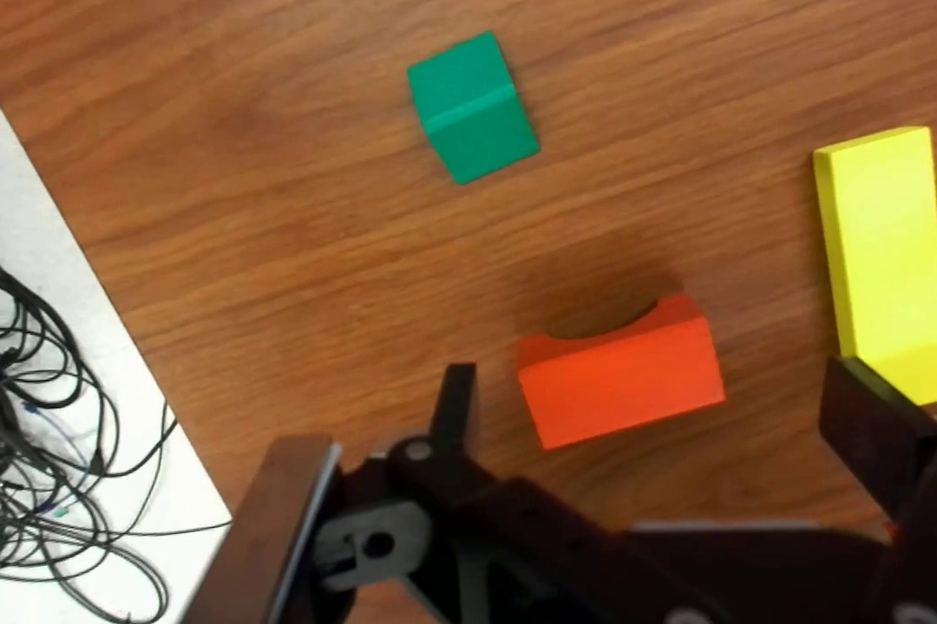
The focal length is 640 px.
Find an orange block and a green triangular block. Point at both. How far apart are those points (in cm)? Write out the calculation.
Orange block: at (627, 386), depth ≈ 20.0 cm
Green triangular block: at (476, 108), depth ≈ 18.6 cm
Offset in the image plane ≈ 9.5 cm
Depth offset = 20.0 − 18.6 = 1.4 cm
Distance = √(offset in the image plane² + depth offset²) = √(9.5² + 1.4²) = 9.6 cm
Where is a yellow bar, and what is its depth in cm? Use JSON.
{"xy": [893, 259], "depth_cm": 19.8}
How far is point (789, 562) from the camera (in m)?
0.089
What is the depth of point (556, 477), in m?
0.245
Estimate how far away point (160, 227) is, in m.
0.216
